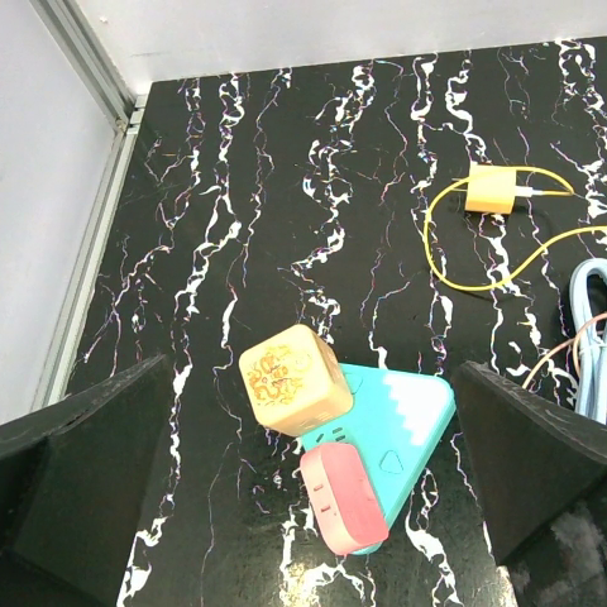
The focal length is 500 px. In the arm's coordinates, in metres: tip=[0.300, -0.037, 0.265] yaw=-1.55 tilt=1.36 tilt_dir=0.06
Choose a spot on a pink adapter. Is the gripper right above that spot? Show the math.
Pink adapter: pixel (344, 500)
Spot straight below the gripper: (359, 480)
Offset right in the image ~ -0.008 m
Offset up in the image ~ -0.015 m
Image right, in the arm's axes = (cos(yaw), sin(yaw)) = (cos(-1.55), sin(-1.55)) = (0.021, -1.000)
Image up, in the arm's axes = (-sin(yaw), cos(yaw)) = (1.000, 0.021)
Move = offset right * image right + offset up * image up = -0.008 * (0.021, -1.000) + (-0.015) * (1.000, 0.021) = (-0.015, 0.008) m
Goal = tip + move = (0.300, -0.037) + (-0.015, 0.008) = (0.285, -0.029) m
Distance to move = sqrt((-0.015)**2 + 0.008**2) = 0.017 m
Lined up (within 0.02 m)? 0.017 < 0.02, so yes
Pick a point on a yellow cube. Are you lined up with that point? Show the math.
Yellow cube: pixel (296, 386)
Spot straight below the gripper: (359, 480)
Offset right in the image ~ -0.038 m
Offset up in the image ~ 0.054 m
Image right, in the arm's axes = (cos(yaw), sin(yaw)) = (cos(-1.55), sin(-1.55)) = (0.021, -1.000)
Image up, in the arm's axes = (-sin(yaw), cos(yaw)) = (1.000, 0.021)
Move = offset right * image right + offset up * image up = -0.038 * (0.021, -1.000) + 0.054 * (1.000, 0.021) = (0.053, 0.039) m
Goal = tip + move = (0.300, -0.037) + (0.053, 0.039) = (0.353, 0.002) m
Distance to move = sqrt(0.053**2 + 0.039**2) = 0.066 m
Lined up (within 0.02 m)? 0.066 >= 0.02, so no
